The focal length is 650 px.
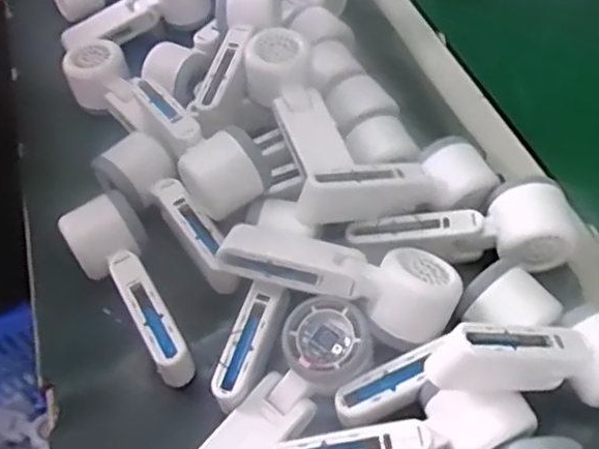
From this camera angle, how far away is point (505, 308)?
433 millimetres

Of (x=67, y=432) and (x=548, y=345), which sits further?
(x=67, y=432)

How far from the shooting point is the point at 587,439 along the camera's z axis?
473mm

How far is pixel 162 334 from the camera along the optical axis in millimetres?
459

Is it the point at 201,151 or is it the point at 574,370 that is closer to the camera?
the point at 574,370

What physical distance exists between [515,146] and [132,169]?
343 mm

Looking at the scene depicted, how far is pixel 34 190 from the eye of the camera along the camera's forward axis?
1.874 ft

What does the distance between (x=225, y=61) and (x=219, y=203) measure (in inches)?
5.70

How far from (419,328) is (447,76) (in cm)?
30.6

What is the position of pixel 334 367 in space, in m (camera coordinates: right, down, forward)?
(0.023, 0.094, 0.426)

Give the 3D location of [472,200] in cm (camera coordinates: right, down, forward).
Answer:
(13.6, -1.9, 50.9)

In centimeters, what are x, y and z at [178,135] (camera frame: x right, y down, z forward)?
(-9.5, -7.0, 50.8)

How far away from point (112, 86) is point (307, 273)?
0.948 ft

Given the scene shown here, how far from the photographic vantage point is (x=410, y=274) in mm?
440

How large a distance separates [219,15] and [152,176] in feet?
0.56

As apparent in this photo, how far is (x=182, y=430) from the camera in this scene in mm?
445

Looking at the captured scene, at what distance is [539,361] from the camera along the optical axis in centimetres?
38.8

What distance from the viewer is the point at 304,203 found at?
1.583 ft

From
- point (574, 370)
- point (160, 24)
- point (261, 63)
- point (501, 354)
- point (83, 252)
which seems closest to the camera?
point (501, 354)

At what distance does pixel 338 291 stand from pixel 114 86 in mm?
305

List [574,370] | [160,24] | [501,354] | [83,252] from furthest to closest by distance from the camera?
[160,24] > [83,252] > [574,370] > [501,354]

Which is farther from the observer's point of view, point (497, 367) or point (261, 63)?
point (261, 63)

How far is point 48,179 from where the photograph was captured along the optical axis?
58.1cm
